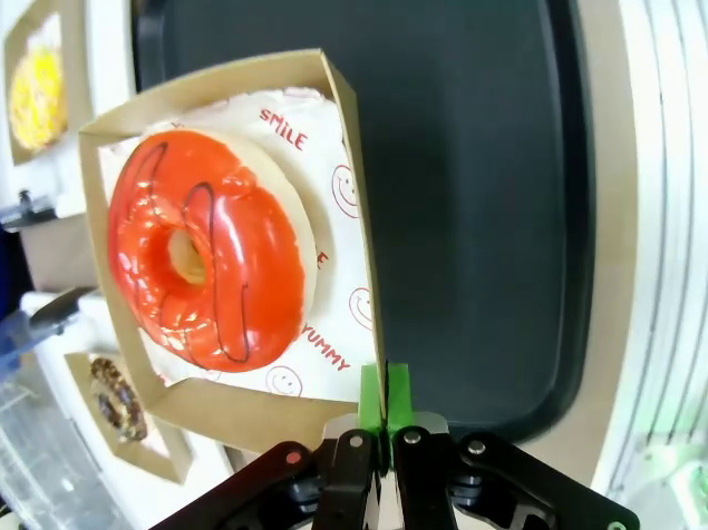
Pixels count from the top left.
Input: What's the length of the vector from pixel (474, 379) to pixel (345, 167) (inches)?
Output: ~6.7 inches
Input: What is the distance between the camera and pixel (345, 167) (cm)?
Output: ~12.4 centimeters
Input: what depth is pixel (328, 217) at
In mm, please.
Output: ~131 millimeters
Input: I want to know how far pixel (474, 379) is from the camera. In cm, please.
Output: ~23.6 centimeters
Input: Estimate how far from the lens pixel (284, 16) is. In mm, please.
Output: ~202 millimeters
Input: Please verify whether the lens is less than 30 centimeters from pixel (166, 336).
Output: yes
